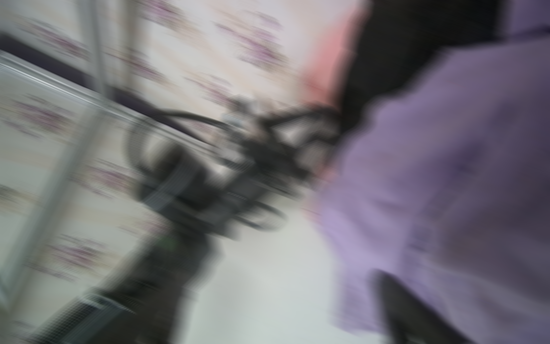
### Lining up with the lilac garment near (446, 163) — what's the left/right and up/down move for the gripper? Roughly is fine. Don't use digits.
right by ten centimetres and up by four centimetres

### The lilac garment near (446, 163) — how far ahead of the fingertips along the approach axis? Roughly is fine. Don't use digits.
four centimetres

